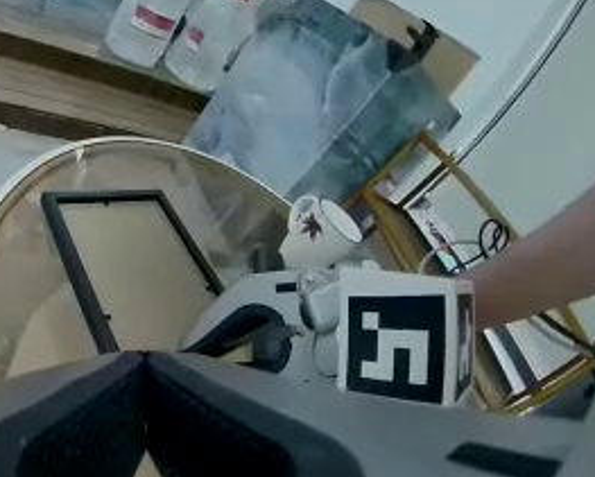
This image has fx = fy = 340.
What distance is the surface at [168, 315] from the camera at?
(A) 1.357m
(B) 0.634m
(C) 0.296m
(C) 0.296m
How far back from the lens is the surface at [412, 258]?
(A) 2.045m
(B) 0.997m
(B) 0.997m
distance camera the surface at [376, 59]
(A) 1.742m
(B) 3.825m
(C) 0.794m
(C) 0.794m
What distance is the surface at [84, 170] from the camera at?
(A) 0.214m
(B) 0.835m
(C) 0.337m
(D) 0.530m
(C) 0.337m
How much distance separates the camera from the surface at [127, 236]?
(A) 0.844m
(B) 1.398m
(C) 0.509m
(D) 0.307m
(D) 0.307m
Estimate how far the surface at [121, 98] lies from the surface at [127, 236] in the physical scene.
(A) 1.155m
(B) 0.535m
(A) 1.155m
